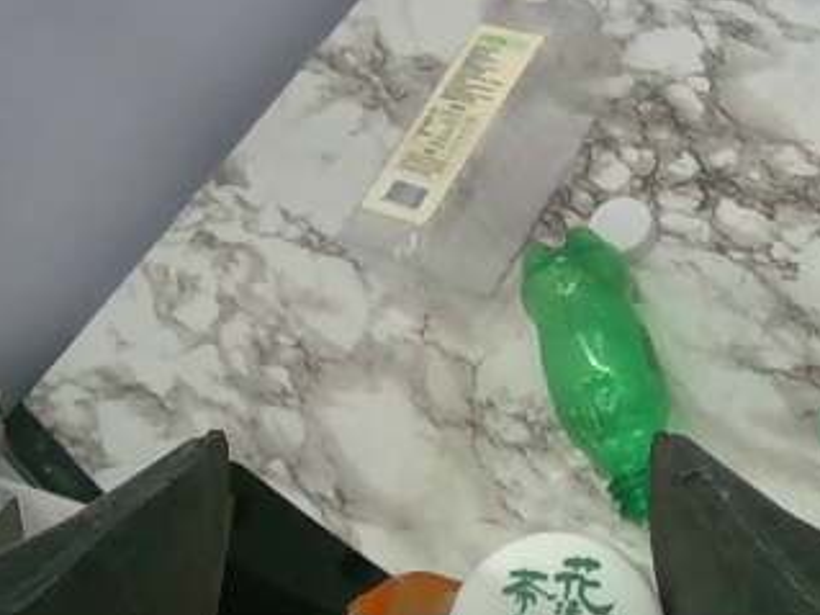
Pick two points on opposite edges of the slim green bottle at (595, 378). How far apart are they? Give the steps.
Actual size ≈ 5.9 cm
Endpoints: (550, 394), (657, 357)
Size in pixels = √((657 − 550)² + (394 − 357)²) = 113 px
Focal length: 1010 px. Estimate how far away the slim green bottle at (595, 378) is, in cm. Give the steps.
Depth = focal length × actual size ÷ size in pixels = 1010 × 5.9 ÷ 113 = 52.7 cm
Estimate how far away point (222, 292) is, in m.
0.721
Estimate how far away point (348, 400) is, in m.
0.636
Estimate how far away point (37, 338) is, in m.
0.773
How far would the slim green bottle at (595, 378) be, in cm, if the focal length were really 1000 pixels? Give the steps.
Depth = focal length × actual size ÷ size in pixels = 1000 × 5.9 ÷ 113 = 52.2 cm
